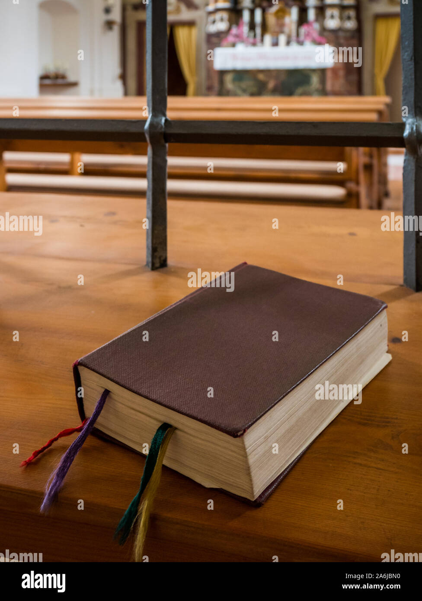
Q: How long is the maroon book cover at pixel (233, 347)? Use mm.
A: 204 mm
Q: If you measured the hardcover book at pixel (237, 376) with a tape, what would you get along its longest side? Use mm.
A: 196 mm
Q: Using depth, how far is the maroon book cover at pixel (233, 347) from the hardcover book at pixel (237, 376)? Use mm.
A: 35 mm
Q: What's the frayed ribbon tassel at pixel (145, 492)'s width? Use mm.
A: 9 mm
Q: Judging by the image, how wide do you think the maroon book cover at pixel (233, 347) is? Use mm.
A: 139 mm
